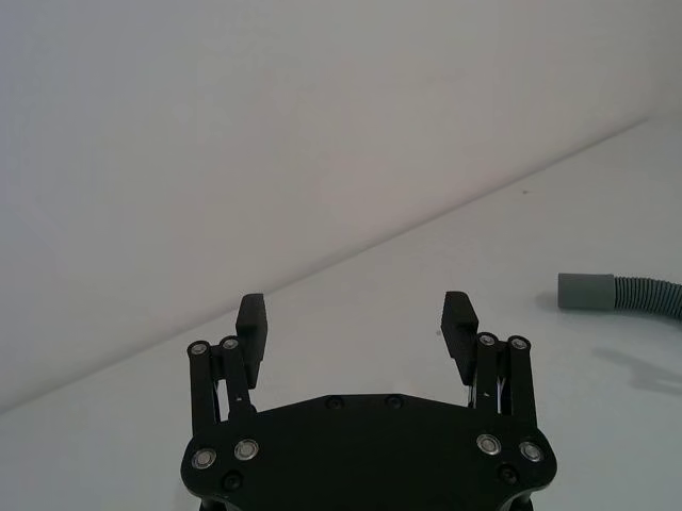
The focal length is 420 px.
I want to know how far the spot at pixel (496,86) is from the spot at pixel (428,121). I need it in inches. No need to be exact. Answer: 5 inches.
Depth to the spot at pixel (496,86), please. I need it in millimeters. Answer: 524 millimeters.
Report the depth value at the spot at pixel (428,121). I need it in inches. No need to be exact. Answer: 19 inches.
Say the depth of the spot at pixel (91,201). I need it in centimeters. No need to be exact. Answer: 34 centimeters.
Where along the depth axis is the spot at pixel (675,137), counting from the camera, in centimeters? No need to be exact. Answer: 60 centimeters.
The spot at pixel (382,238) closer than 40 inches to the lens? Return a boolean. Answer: True
